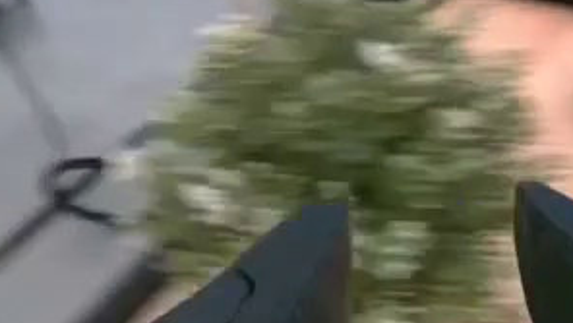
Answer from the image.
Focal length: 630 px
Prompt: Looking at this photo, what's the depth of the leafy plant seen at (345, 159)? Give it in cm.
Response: That's 22.4 cm.

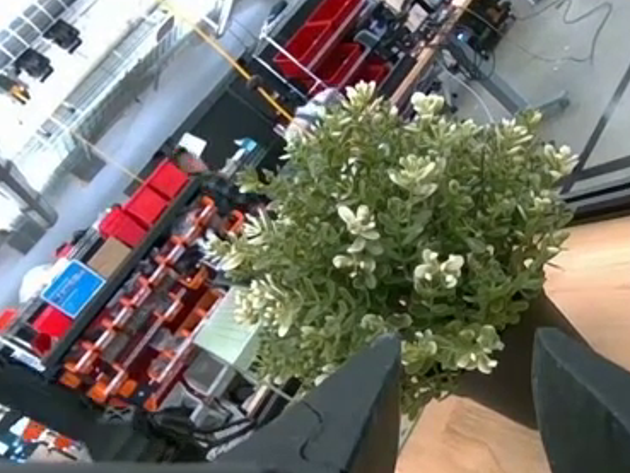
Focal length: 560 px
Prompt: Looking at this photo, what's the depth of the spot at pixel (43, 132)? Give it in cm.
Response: That's 375.3 cm.

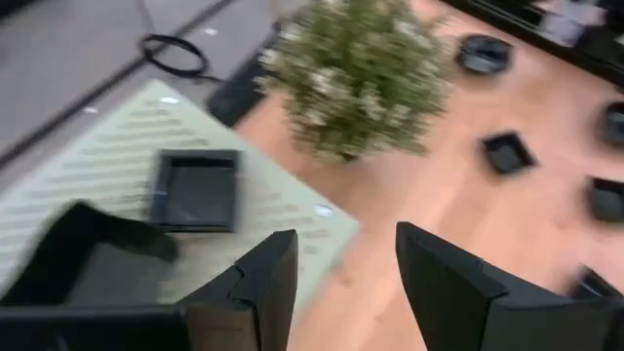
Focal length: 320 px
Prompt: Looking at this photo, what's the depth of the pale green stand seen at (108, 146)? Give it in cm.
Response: That's 25.7 cm.

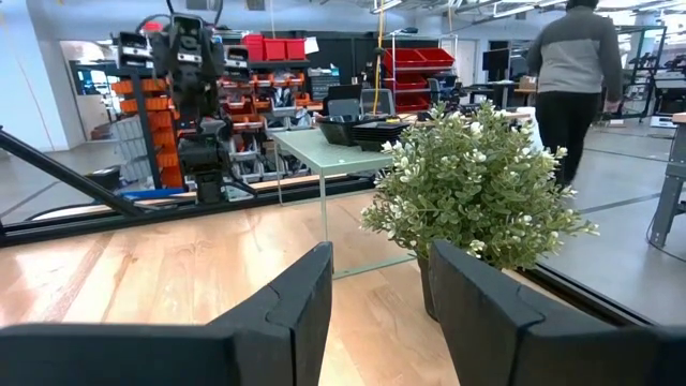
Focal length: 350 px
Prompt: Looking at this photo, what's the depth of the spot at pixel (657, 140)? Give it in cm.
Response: That's 418.1 cm.

